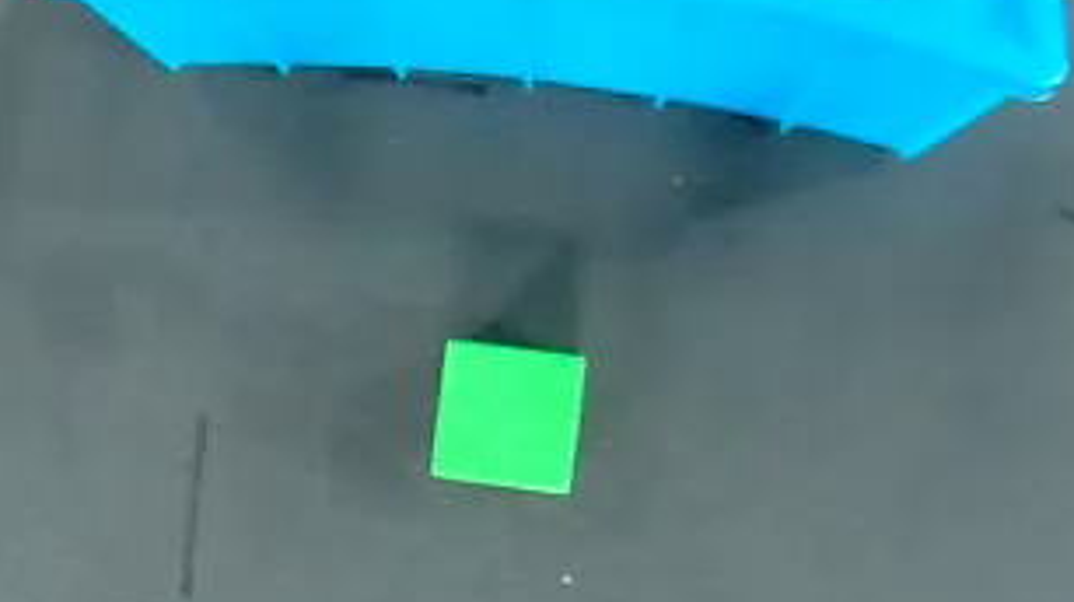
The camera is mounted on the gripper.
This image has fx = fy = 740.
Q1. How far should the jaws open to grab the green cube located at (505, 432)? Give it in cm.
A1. Roughly 2.9 cm.

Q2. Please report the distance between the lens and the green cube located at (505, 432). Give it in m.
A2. Close to 0.156 m.

